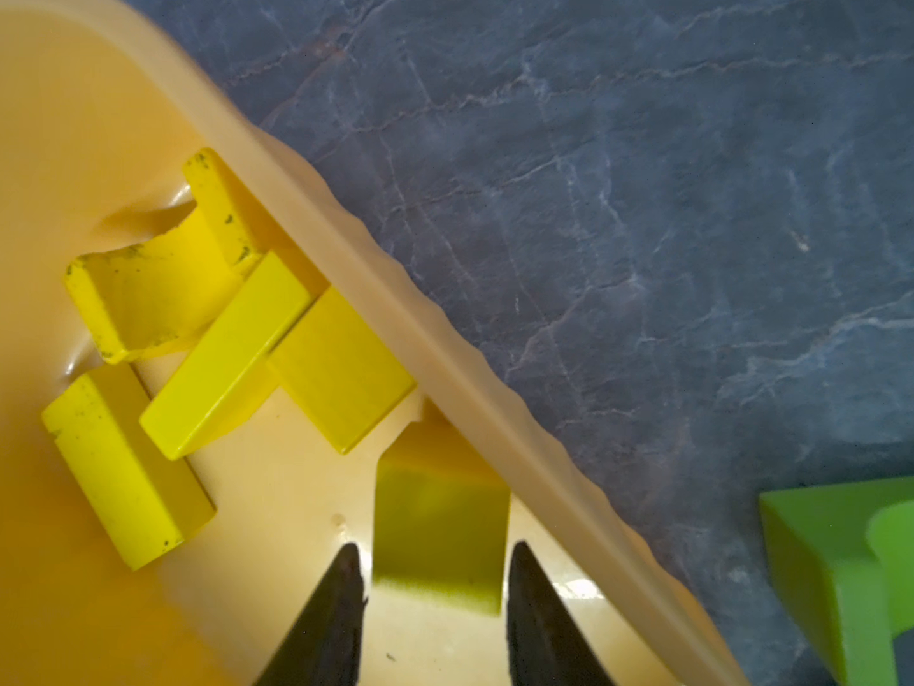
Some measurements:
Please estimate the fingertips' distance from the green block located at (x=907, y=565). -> 106 millimeters
